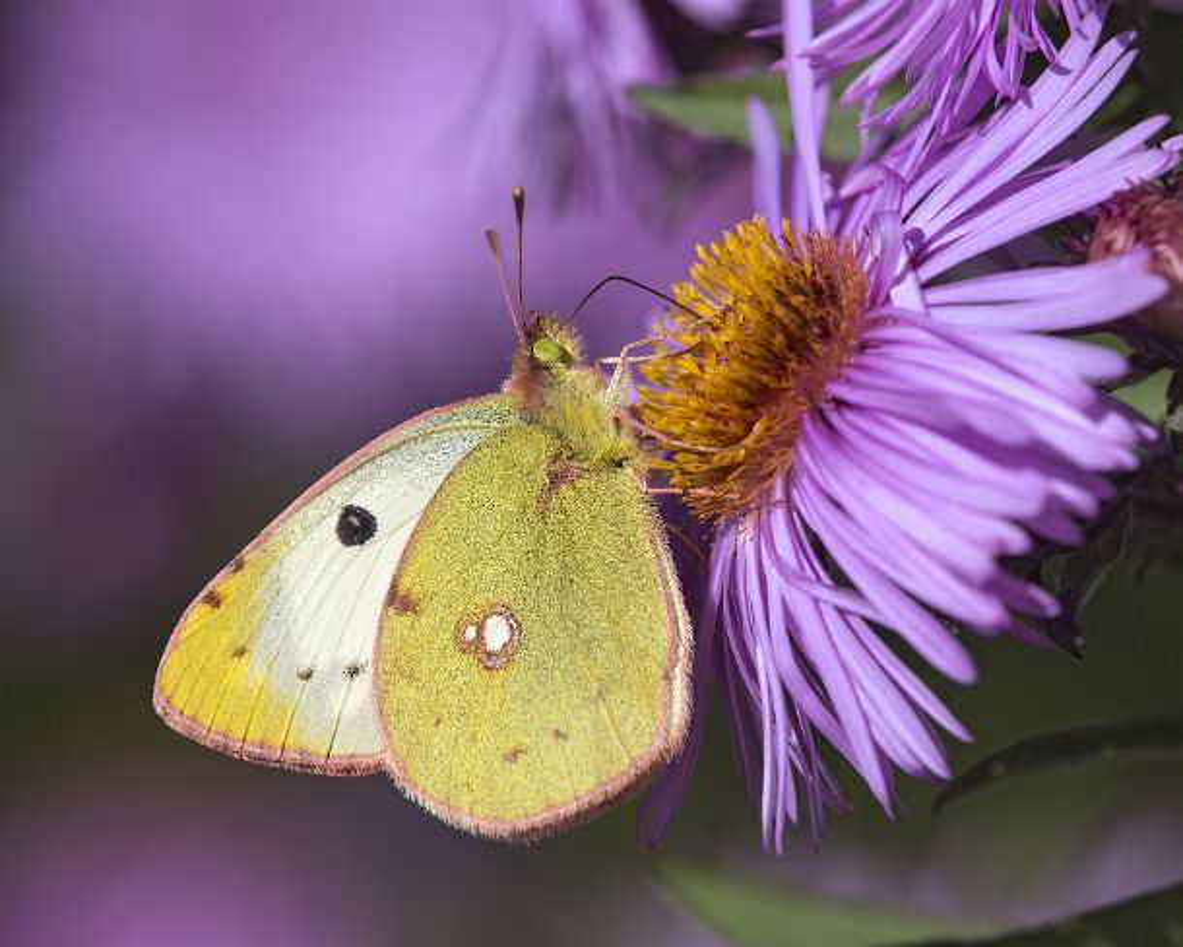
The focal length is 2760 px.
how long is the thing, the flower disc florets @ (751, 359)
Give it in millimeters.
15 mm
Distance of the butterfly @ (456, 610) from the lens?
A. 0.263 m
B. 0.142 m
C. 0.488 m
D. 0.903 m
B
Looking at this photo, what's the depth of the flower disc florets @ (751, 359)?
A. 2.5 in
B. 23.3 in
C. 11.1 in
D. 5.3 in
D
